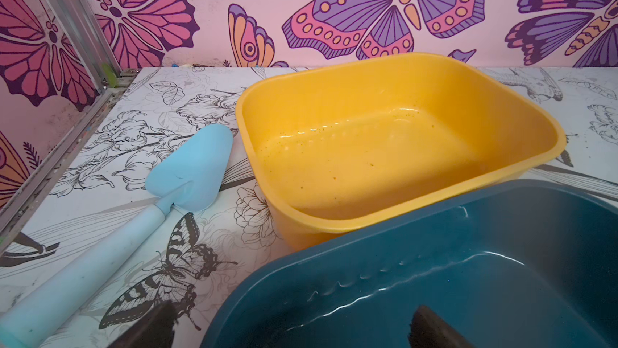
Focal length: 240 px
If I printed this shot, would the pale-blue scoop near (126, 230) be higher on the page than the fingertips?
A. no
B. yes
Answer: B
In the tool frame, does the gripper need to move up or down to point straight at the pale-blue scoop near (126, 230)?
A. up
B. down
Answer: B
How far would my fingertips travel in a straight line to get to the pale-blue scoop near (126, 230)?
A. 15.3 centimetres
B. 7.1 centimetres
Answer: A
